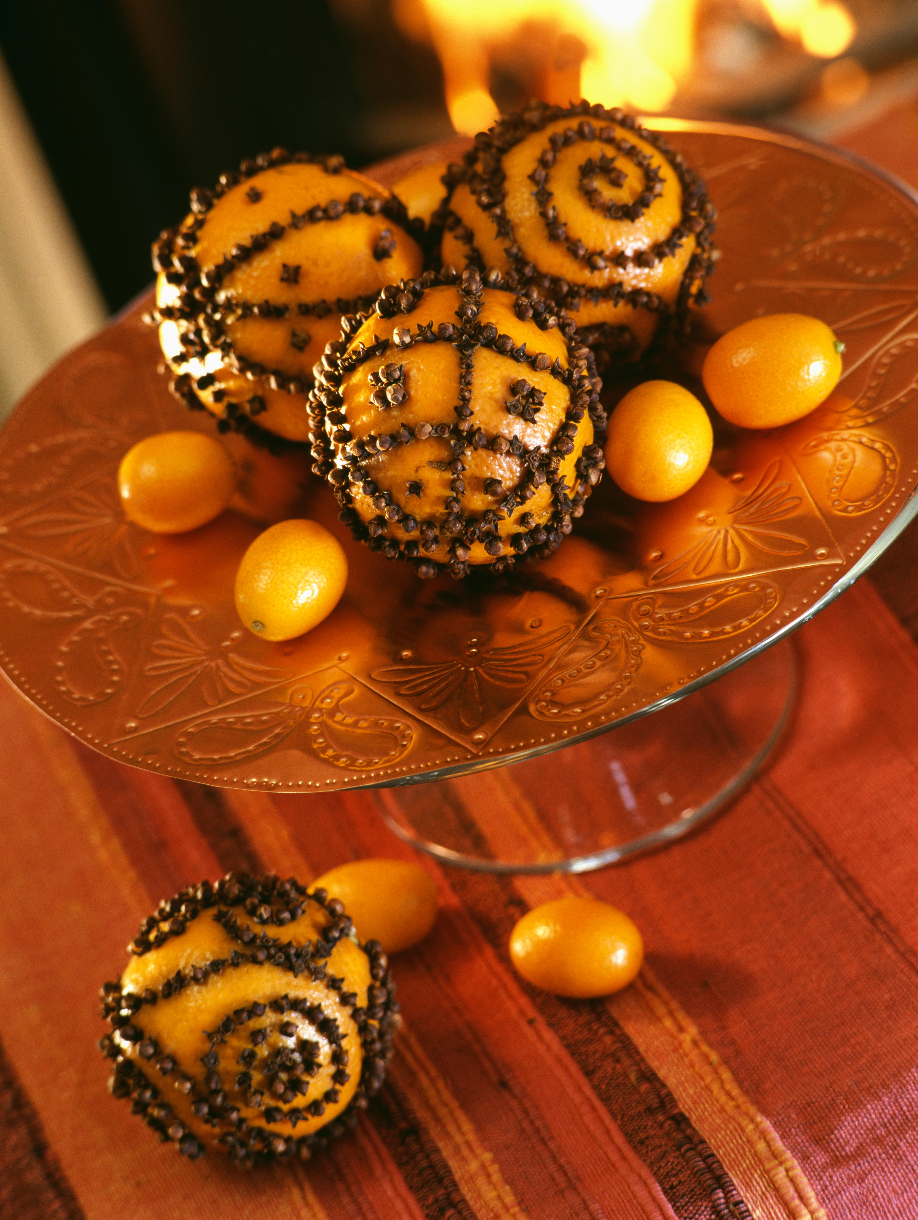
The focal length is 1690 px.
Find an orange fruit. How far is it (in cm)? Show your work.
Position in the image: (772, 370)
Edge pixels: (708, 393), (844, 344)
Apparent size = sqrt((844 - 708)^2 + (393 - 344)^2) = 145 px
True size: about 3.8 cm
Distance from the camera = focal length * true size / apparent size = 1690 * 3.8 / 145 = 44.3 cm
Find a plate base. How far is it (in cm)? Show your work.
Position in the image: (609, 783)
Edge pixels: (423, 849), (792, 710)
Apparent size = sqrt((792 - 423)^2 + (849 - 710)^2) = 394 px
True size: about 12.2 cm
Distance from the camera = focal length * true size / apparent size = 1690 * 12.2 / 394 = 52.3 cm
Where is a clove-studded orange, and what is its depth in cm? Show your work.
Position in the image: (459, 423)
Edge pixels: (425, 272), (496, 570)
Apparent size = sqrt((496 - 425)^2 + (570 - 272)^2) = 306 px
True size: about 7.6 cm
Distance from the camera = focal length * true size / apparent size = 1690 * 7.6 / 306 = 42.0 cm
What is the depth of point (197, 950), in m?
0.41
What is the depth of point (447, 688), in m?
0.42
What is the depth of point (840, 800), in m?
0.49
